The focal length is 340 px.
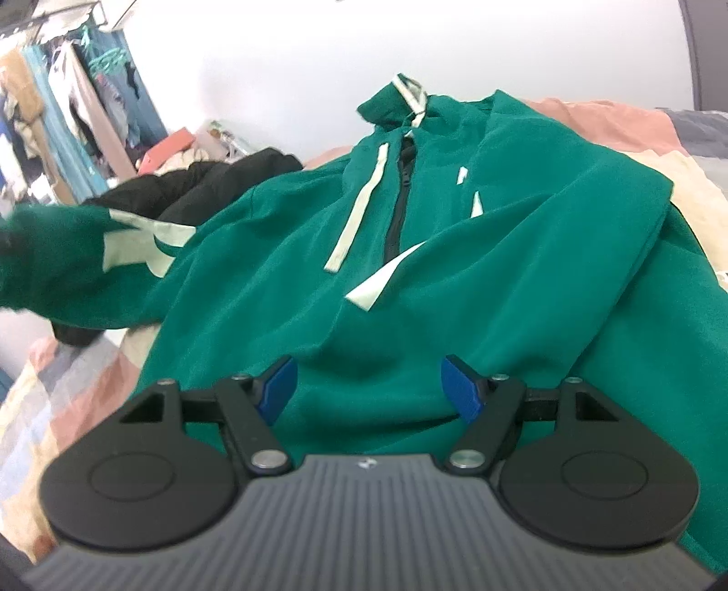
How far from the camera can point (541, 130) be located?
10.99 inches

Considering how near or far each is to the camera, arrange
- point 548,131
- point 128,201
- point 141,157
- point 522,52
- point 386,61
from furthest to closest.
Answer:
point 141,157, point 386,61, point 522,52, point 128,201, point 548,131

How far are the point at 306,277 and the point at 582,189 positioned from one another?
243 millimetres

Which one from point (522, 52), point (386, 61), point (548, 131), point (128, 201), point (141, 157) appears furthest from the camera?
point (141, 157)

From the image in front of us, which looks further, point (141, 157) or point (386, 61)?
point (141, 157)

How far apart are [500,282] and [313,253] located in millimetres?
196

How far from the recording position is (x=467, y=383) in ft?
0.326

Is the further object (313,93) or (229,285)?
(313,93)

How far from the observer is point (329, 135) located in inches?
62.77

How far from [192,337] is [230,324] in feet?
0.183

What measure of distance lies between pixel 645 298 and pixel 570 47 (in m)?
1.415

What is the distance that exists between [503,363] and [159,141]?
7.704 feet

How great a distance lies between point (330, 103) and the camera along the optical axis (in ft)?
4.823

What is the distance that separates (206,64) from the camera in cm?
145.7

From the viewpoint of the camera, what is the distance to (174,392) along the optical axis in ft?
0.237

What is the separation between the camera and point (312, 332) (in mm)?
249

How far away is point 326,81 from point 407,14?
1.710ft

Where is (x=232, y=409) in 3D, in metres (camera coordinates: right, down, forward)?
(-0.033, 0.030, 0.073)

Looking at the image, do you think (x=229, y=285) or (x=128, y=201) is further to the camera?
(x=128, y=201)

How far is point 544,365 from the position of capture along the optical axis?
0.150 meters

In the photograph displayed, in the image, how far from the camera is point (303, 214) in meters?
0.414

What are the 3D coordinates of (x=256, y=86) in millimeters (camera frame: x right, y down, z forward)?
(-600, -1082, 1497)

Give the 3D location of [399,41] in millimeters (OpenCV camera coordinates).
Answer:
(137, -1071, 1168)
